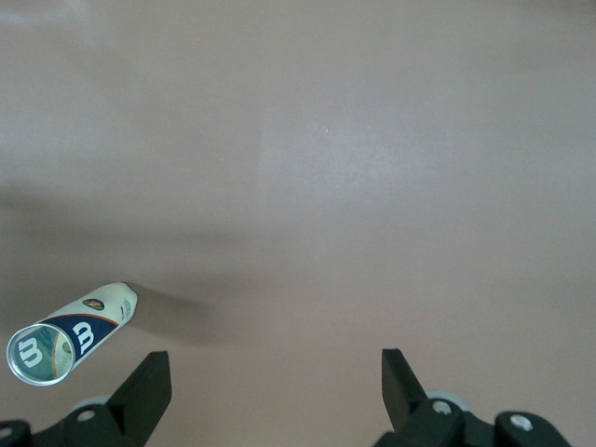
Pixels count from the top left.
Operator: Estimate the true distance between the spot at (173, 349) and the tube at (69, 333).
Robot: About 8.4 inches, straight-line.
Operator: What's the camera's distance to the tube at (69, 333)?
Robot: The depth is 17.9 inches.
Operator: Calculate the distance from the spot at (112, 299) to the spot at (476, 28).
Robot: Around 29.7 inches, point to point.
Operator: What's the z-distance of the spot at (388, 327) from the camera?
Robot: Its depth is about 25.7 inches.
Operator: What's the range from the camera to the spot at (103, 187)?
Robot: About 23.9 inches from the camera.
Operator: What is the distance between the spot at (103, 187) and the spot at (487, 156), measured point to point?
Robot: It's about 26.2 inches.
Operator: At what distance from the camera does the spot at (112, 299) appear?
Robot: Estimated at 22.5 inches.
